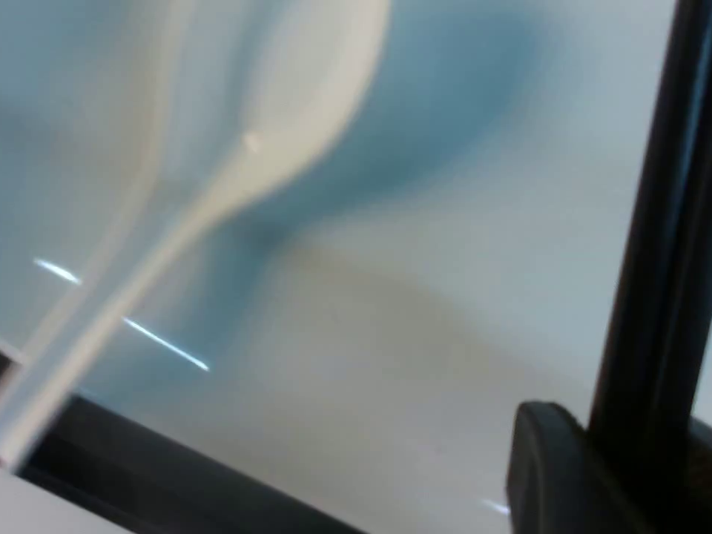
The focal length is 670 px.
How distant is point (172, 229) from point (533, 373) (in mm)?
109

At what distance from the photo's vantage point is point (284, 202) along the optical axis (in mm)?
179

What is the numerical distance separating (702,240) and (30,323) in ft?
0.573

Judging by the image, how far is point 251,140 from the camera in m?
0.169

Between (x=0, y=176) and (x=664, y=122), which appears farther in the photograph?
(x=0, y=176)

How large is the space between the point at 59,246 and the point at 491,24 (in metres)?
0.128

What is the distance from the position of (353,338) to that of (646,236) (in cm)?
10.0

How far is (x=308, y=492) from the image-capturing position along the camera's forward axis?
211 mm

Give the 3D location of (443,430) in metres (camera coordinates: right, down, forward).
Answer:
(0.026, 0.049, 0.201)

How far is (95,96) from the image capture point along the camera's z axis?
0.559ft

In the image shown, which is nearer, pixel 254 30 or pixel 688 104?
pixel 688 104

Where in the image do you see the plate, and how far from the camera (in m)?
(416, 333), 0.191 m

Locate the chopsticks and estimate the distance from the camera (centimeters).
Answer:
(675, 222), 10.7 centimeters

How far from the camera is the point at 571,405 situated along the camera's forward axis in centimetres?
19.5

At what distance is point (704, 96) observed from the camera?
0.102 meters

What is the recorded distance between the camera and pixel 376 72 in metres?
0.163

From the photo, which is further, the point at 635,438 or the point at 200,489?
the point at 200,489

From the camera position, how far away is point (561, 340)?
0.189 metres

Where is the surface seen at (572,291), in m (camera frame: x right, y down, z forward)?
(0.058, 0.007, 0.183)
